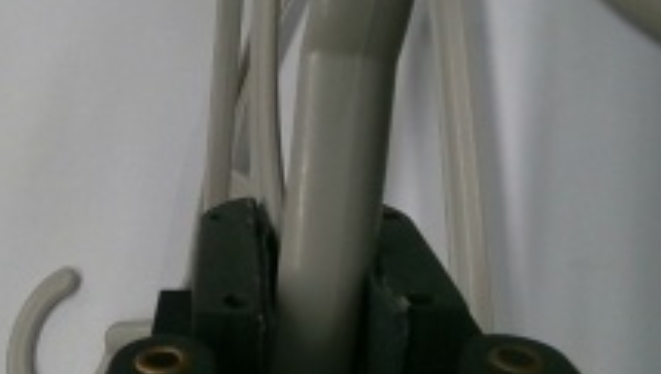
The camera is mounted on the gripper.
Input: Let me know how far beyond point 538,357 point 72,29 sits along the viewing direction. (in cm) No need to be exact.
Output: 25 cm
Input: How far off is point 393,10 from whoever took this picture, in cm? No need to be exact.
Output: 8 cm
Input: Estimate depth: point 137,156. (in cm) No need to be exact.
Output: 27 cm
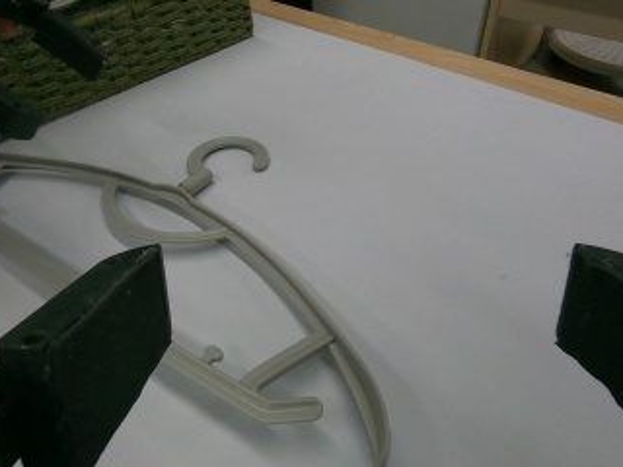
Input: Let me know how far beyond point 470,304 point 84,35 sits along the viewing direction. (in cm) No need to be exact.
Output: 4 cm
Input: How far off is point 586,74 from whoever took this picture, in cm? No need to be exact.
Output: 158 cm
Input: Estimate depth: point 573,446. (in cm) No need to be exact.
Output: 18 cm
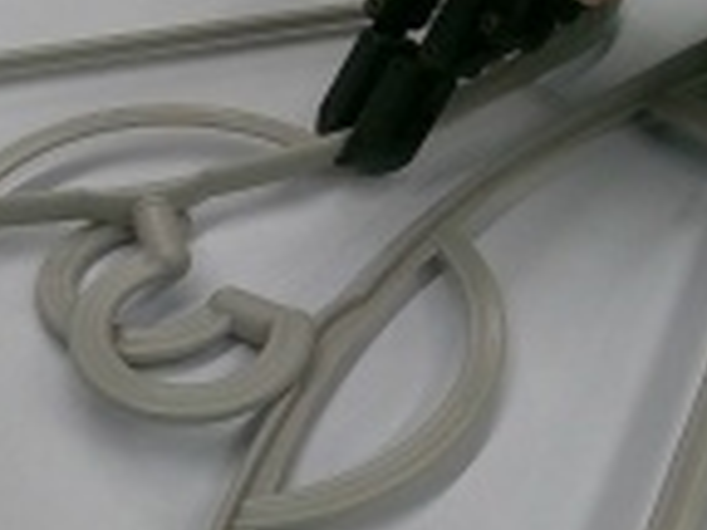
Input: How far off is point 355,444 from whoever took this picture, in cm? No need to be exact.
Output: 27 cm
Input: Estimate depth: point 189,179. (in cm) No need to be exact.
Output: 33 cm
